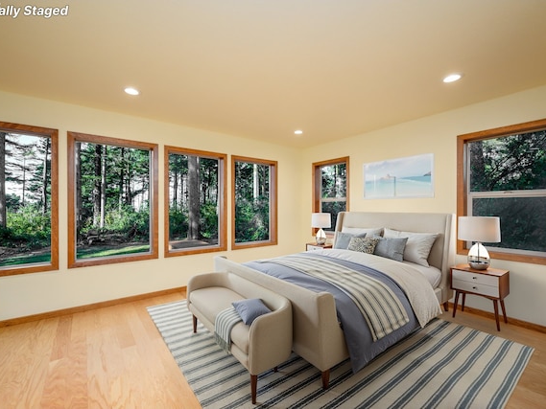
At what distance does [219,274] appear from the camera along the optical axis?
289 centimetres

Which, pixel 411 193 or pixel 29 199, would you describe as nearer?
pixel 29 199

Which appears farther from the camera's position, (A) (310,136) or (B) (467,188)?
(A) (310,136)

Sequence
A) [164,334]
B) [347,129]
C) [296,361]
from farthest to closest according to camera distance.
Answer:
1. [347,129]
2. [164,334]
3. [296,361]

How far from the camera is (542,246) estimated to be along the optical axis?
2997 mm

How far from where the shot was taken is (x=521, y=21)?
182 centimetres

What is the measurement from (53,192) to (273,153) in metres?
3.53

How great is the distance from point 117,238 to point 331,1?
3750mm

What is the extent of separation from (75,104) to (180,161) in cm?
151

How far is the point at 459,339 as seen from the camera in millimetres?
2641

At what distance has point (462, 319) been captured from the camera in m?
3.14

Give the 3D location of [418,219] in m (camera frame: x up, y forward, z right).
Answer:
(-0.21, 3.59, 1.97)

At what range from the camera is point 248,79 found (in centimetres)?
254

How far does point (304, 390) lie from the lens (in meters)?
1.91

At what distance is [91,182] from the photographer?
347 cm

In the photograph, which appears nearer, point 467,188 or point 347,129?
point 467,188

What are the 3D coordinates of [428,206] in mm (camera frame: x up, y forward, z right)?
(-26, 3742, 2187)

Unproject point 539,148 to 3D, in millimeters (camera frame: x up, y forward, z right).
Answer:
(625, 3022, 2988)

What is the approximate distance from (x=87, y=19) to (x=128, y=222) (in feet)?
8.81

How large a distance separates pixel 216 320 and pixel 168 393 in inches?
22.8

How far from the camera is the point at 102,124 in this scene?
3377 millimetres

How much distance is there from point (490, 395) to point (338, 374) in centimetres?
104

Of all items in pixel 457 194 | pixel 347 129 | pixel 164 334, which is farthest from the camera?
pixel 347 129
